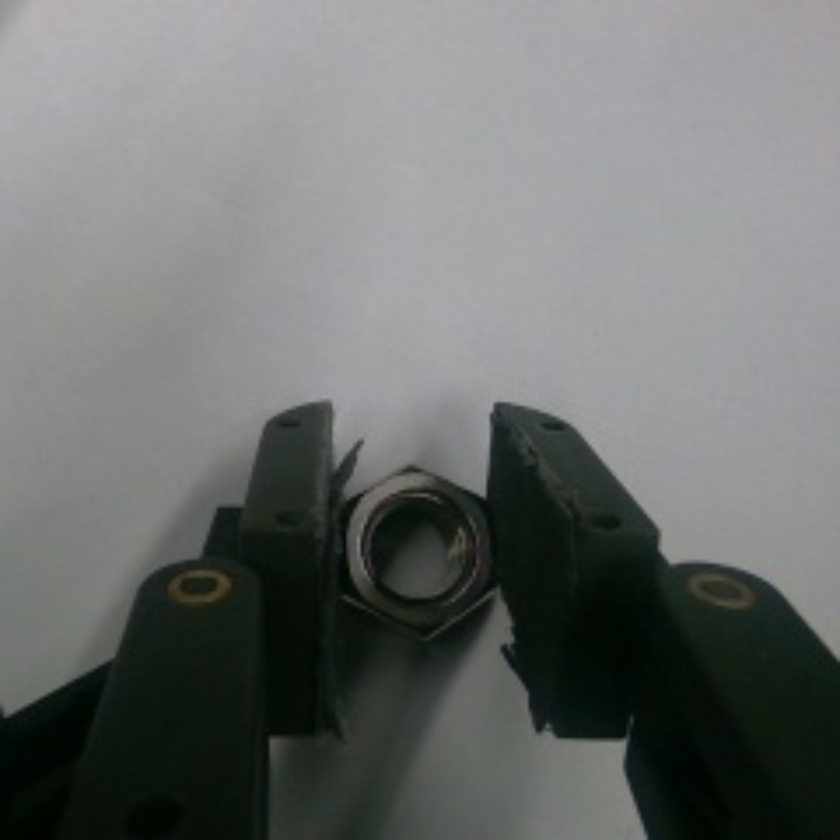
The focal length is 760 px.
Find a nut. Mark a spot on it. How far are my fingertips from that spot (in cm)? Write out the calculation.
Where the fingertips would meet: at (411, 470), depth ≈ 11.4 cm
Nut: at (414, 498), depth ≈ 9.5 cm
Ahead = object depth - fingertip depth = 9.5 - 11.4 = -1.9 cm
Right of the fingertips ≈ -0.1 cm
Down from the fingertips ≈ 0.2 cm
Straight-line distance = sqrt(ahead^2 + right^2 + down^2) = sqrt((-1.9)^2 + (-0.1)^2 + 0.2^2) = 1.9 cm
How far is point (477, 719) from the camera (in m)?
0.11
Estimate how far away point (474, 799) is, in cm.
10.7
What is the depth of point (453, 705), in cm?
10.9
